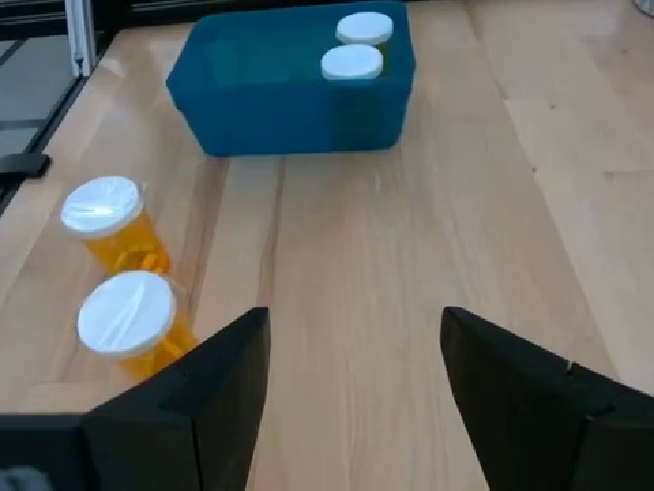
**Question:** Would the centre of the photo get closer to the pale round cap at pixel (x=127, y=308) if the pale round cap at pixel (x=127, y=308) were nudged slightly rightward?
**Answer:** yes

**Question:** To open up the sideways distance to the white cap at pixel (x=102, y=205), should the arm shift right or left as seen by the wrist camera?
**Answer:** right

**Question:** Suppose a robot must pull the white cap at pixel (x=102, y=205), not push it, so it ends up further off-centre in the image. Which side of the white cap at pixel (x=102, y=205) should the gripper hold, right or left?
**Answer:** left

